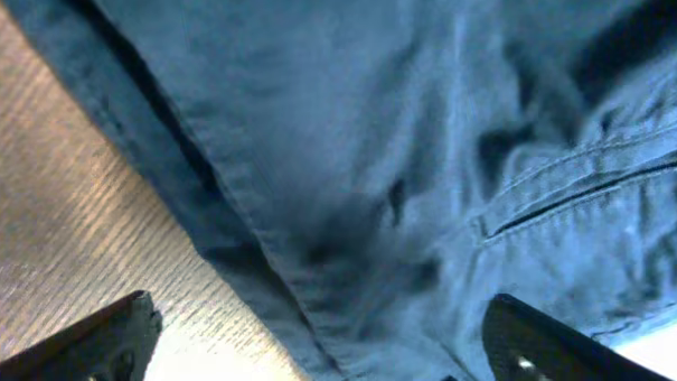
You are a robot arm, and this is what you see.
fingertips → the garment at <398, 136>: 6 cm
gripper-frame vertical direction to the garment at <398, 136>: up
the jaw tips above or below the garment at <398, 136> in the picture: below
